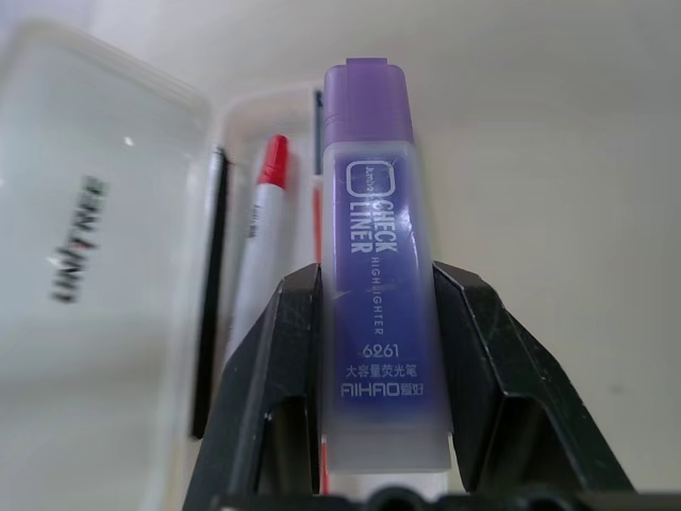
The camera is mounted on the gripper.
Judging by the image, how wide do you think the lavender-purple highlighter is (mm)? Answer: 23 mm
